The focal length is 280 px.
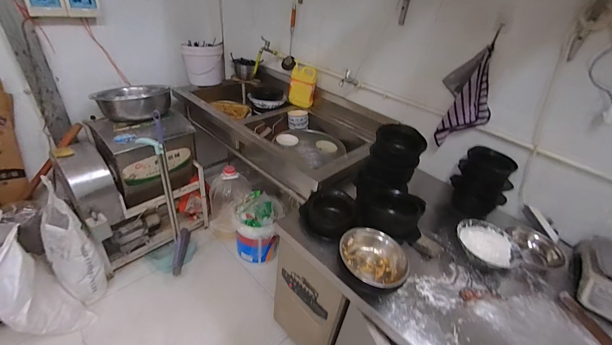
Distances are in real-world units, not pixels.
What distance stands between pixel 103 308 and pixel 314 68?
1647 millimetres

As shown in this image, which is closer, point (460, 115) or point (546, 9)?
point (546, 9)

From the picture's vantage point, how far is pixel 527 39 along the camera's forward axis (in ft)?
3.044

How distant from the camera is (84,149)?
132.9 centimetres

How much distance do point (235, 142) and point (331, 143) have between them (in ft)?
1.681

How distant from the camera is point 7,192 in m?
1.382

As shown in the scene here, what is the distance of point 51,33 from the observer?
50.00 inches

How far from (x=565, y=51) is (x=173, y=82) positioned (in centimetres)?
188.1

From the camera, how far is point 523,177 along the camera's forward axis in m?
1.088

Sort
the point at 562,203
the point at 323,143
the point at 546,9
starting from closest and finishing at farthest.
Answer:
the point at 546,9, the point at 562,203, the point at 323,143

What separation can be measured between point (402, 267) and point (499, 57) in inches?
32.20

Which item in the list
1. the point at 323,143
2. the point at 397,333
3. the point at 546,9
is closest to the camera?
the point at 397,333

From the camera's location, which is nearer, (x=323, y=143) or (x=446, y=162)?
(x=446, y=162)

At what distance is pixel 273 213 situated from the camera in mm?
1691

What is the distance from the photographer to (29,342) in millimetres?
1226

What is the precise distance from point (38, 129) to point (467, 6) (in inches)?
77.86

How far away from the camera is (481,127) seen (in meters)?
1.120

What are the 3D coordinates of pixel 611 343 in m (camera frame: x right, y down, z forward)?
(0.823, 0.461, 0.762)

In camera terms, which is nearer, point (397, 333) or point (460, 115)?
point (397, 333)

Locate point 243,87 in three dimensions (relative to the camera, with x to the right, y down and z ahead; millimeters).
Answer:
(-421, -573, 1916)

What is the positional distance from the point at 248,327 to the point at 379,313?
2.924 feet

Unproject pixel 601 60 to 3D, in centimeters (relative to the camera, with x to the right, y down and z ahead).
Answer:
(86.4, -32.7, 82.6)

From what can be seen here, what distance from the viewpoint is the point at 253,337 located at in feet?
4.517
